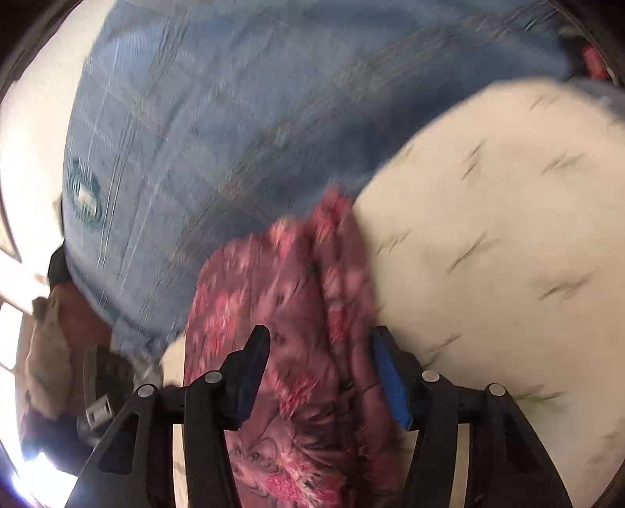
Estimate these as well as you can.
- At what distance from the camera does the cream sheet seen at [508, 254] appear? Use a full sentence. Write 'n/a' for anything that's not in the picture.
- Relative to the camera, the cream sheet seen at [508, 254] sits at a depth of 2.8 in.
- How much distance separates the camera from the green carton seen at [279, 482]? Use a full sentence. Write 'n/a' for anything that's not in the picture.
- n/a
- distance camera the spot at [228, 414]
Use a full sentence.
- In camera coordinates, the spot at [228, 414] has a depth of 2.5 in.
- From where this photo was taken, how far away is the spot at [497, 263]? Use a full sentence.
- Seen from the camera, the spot at [497, 263] lies at a depth of 2.9 in.
